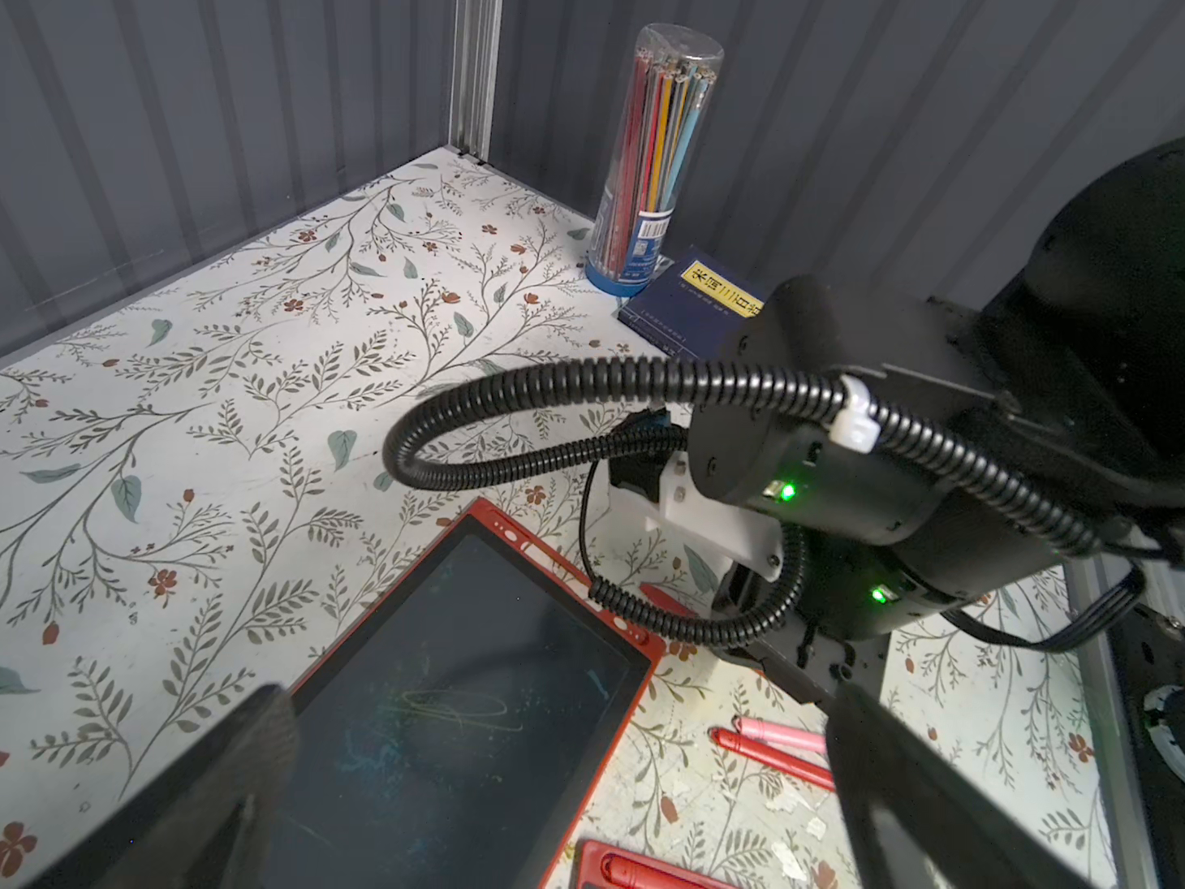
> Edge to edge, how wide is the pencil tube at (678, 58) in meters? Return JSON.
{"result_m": 0.060}
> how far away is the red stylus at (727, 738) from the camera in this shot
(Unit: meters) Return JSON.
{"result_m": 0.293}
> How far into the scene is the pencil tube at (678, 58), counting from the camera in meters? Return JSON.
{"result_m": 0.407}
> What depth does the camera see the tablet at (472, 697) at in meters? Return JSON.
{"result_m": 0.282}
